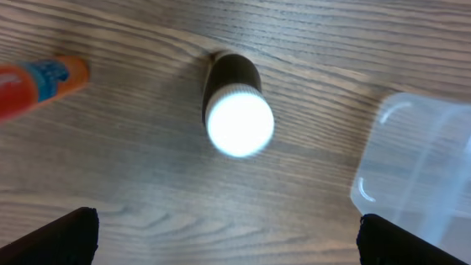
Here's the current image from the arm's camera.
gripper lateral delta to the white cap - right 0.006 m
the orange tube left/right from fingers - left 0.103 m
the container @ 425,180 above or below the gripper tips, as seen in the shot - above
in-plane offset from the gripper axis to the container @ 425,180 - right 0.193 m and down 0.090 m
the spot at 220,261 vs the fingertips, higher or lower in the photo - lower
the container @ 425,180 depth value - 0.263 m
